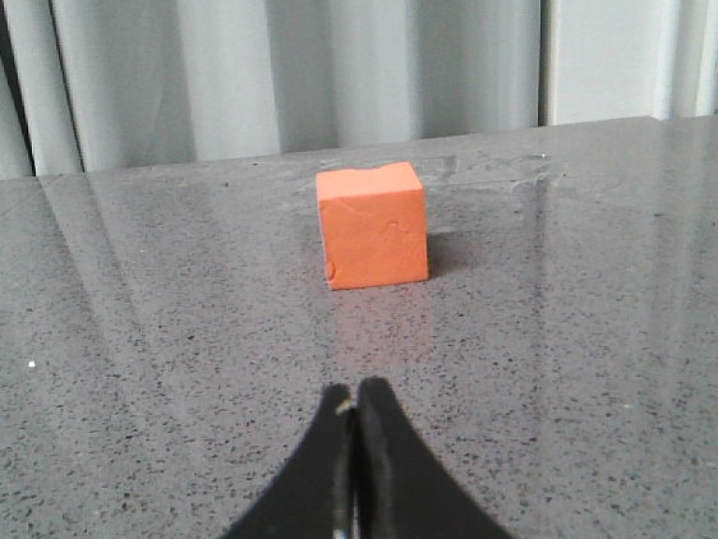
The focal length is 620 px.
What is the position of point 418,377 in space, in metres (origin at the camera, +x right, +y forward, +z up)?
(0.027, 0.281, -0.048)

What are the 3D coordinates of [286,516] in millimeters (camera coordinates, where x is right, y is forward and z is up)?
(-8, 72, -28)

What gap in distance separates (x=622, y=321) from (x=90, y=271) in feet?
1.176

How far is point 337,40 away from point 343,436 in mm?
638

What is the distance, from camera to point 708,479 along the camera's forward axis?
209 millimetres

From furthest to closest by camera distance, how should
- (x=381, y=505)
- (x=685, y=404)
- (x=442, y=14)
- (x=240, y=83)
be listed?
(x=240, y=83)
(x=442, y=14)
(x=685, y=404)
(x=381, y=505)

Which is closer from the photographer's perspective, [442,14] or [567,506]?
[567,506]

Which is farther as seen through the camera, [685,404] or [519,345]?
[519,345]

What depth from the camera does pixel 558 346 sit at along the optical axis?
11.44 inches

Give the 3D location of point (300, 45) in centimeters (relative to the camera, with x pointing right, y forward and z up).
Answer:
(-6.3, 67.3, 24.2)

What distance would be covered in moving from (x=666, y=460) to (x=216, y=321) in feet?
0.777

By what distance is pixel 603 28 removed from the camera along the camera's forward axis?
25.18 inches

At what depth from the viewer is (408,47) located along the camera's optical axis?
66.4cm

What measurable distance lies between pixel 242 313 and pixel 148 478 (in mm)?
133

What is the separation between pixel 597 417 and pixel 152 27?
2.052 feet

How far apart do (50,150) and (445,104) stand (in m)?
0.452

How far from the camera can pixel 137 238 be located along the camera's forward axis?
20.11 inches

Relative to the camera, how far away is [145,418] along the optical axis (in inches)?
10.99

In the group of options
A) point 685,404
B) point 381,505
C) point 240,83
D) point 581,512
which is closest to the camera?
point 381,505

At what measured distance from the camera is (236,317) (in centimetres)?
35.8

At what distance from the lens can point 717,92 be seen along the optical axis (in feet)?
2.144

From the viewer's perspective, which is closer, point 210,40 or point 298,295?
point 298,295

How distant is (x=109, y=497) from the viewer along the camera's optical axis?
23.6 cm
